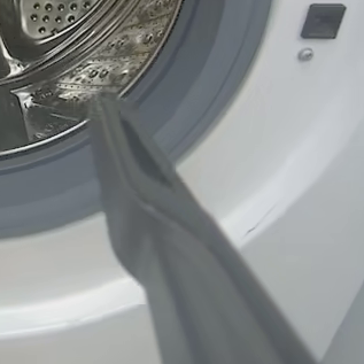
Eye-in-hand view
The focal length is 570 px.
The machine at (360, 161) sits 44.1 cm from the camera.
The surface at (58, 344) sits 46.3 cm from the camera.
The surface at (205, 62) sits 37.9 cm from the camera.
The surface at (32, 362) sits 46.9 cm from the camera.
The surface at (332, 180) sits 44.3 cm from the camera.
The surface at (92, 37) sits 73.9 cm from the camera.
